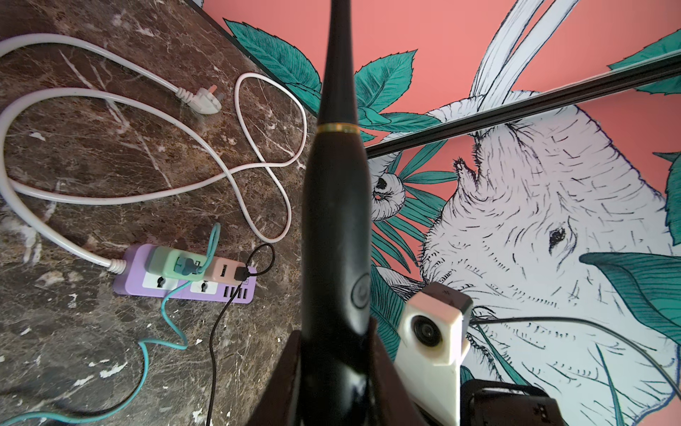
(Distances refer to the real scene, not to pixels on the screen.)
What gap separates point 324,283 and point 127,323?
30.3 cm

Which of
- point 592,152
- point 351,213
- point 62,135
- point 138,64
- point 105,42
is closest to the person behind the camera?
point 351,213

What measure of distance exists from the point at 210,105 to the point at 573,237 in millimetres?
773

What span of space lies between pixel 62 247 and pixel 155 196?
92 mm

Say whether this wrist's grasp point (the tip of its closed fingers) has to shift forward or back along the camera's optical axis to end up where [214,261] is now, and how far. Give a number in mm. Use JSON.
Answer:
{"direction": "forward", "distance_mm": 170}

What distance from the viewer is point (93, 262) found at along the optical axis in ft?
0.755

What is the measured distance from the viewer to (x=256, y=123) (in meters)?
0.448

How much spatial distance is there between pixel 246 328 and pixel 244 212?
172 millimetres

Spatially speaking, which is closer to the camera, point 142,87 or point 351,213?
point 351,213

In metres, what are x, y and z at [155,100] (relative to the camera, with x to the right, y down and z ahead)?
(-0.230, -0.127, 0.305)

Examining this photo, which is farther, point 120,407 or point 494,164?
point 494,164

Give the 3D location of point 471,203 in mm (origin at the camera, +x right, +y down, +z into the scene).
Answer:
(383, -8, 668)

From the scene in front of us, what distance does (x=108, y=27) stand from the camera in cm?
27.4

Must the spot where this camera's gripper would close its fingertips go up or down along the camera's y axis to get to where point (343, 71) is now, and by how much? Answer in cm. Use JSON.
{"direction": "up", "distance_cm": 8.8}

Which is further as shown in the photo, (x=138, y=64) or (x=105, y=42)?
(x=138, y=64)

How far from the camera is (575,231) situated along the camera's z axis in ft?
1.771

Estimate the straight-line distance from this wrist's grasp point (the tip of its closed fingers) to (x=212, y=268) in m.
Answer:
0.215

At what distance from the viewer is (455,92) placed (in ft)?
2.002

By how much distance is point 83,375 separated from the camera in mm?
223

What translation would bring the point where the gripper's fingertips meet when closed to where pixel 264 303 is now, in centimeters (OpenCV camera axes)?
(-12.0, 10.5, 31.5)

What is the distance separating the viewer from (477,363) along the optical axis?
58.3 cm

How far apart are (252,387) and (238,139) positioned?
1.224 ft

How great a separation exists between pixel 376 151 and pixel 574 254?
576 mm

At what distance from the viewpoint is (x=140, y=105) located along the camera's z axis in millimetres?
282

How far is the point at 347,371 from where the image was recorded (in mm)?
69

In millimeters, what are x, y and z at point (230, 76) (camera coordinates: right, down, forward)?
(-179, -209, 410)

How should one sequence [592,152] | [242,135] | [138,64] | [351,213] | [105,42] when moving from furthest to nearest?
[592,152] > [242,135] > [138,64] > [105,42] > [351,213]
